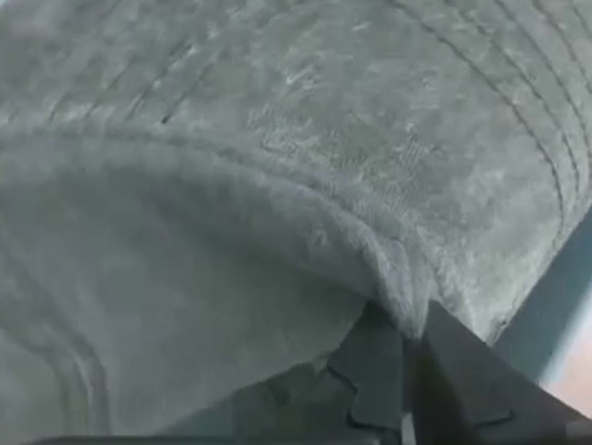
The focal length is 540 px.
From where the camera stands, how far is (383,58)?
0.114m

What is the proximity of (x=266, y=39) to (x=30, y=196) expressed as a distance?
58 mm

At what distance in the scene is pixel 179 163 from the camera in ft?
0.347

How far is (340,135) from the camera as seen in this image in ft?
0.358

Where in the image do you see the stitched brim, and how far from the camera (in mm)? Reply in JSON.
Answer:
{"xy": [370, 289], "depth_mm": 98}

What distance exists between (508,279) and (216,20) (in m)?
0.086

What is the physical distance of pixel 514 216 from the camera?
0.121 meters

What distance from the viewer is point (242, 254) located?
0.357 feet

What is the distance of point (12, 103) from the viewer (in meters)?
0.114

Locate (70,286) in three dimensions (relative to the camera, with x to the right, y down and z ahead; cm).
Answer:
(-4.7, 1.4, 11.9)

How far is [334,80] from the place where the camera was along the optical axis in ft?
0.369

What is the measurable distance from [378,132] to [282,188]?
0.025 m

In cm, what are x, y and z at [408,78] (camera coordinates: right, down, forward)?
(2.4, -3.1, 11.5)

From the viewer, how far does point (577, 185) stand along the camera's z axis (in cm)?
13.0

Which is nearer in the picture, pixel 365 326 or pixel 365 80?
pixel 365 326

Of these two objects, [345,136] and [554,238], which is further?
[554,238]

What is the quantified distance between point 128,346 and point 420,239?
66mm
